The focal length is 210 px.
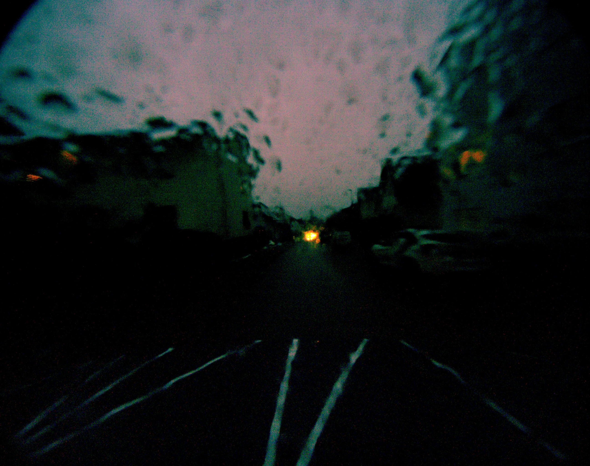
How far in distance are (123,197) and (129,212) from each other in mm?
808

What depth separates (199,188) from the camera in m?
10.7

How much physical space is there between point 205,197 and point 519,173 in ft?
42.5

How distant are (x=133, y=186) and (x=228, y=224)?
17.8 feet

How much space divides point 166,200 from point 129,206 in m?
2.07

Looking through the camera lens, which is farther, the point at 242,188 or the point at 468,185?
the point at 242,188

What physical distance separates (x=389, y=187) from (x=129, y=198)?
20242mm

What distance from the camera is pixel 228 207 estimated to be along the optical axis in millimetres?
14372

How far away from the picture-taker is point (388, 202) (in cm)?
2046

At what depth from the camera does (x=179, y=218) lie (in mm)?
10583

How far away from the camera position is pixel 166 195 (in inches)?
416

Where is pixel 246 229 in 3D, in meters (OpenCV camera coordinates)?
(-4.31, -0.48, 17.89)

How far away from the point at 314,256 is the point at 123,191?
39.2ft

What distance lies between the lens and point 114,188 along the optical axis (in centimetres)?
1076

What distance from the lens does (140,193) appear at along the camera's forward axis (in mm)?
10655

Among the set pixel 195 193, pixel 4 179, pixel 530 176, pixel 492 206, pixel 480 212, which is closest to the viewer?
pixel 530 176

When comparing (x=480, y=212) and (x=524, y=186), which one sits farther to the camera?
(x=480, y=212)

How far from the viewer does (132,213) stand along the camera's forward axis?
10789 mm

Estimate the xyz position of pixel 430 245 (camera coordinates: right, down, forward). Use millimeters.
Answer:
(3357, 257, 5184)

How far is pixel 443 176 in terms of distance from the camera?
33.5 ft

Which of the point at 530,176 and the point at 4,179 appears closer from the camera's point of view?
the point at 530,176

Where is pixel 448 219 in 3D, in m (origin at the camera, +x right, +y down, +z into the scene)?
(7.34, -0.74, 10.00)

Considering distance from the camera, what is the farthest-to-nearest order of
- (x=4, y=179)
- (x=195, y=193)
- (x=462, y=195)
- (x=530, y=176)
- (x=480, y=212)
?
1. (x=4, y=179)
2. (x=195, y=193)
3. (x=462, y=195)
4. (x=480, y=212)
5. (x=530, y=176)
